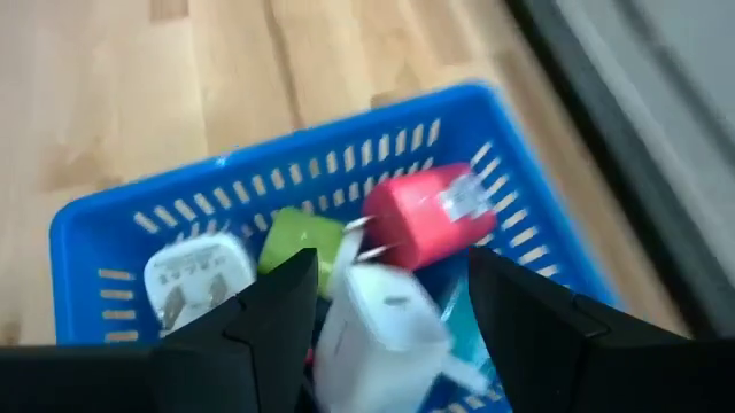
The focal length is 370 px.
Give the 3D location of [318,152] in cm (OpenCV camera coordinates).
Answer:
(-1.7, -1.8, 13.3)

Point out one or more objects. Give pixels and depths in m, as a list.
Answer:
- white cube [385, 327]: 0.099 m
- white plug [196, 275]: 0.110 m
- tray [343, 126]: 0.129 m

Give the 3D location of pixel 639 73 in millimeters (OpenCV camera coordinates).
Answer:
(151, -71, 204)

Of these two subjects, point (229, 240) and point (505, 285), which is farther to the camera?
point (229, 240)

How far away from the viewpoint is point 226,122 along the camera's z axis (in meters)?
0.20

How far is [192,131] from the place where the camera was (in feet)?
0.63

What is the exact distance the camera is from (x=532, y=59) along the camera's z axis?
209mm

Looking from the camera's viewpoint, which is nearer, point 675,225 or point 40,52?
point 675,225

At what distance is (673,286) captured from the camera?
0.525 feet

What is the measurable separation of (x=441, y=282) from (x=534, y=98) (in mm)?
118

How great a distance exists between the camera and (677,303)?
0.16m

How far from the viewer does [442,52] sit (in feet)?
0.69

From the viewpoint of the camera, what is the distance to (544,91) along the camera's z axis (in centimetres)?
20.1

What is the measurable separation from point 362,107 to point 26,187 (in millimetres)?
171

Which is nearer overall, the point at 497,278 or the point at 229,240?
the point at 497,278

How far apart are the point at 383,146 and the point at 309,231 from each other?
0.137 ft

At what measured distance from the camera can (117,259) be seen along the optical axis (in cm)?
13.0
